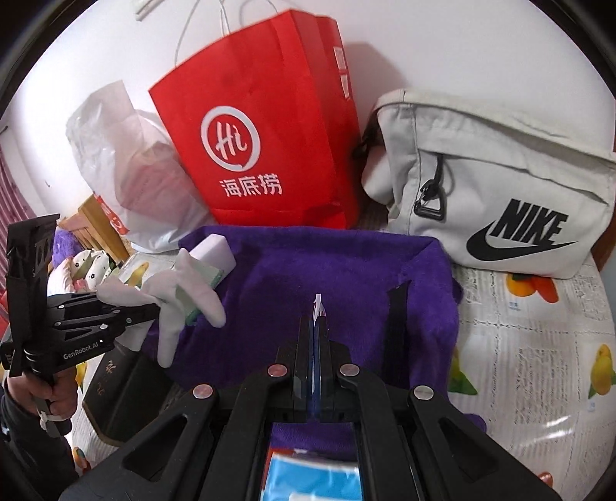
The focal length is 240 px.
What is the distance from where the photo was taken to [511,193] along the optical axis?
0.493 ft

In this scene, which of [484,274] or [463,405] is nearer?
[463,405]

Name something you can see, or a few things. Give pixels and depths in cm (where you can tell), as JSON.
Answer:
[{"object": "printed cover", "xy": [531, 347]}, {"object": "grey Nike bag", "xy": [493, 185], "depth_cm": 15.7}, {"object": "dark box", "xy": [116, 393]}]

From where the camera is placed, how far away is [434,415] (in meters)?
0.053

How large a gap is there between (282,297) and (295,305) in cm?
2.1

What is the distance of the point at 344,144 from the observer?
0.777 feet

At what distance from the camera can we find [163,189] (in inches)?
12.20

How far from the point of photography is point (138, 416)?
158 mm

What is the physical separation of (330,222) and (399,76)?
219 mm

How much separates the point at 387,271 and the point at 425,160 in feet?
0.404

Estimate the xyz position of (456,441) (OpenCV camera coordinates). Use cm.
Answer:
(4.3, 5.3, 4.5)

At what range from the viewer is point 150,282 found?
0.182m

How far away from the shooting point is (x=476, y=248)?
199mm

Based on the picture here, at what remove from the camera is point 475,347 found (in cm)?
17.2

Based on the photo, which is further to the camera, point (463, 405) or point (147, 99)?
point (147, 99)

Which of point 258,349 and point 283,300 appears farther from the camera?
point 283,300

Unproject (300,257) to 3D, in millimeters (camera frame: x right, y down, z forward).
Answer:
(-15, -5, 293)

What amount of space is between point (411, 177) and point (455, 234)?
0.072 meters
